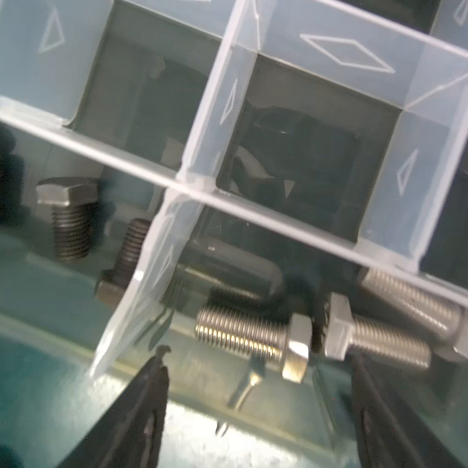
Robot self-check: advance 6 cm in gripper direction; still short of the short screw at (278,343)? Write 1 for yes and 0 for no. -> 0
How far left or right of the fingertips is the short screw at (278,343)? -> 1.0 cm to the right
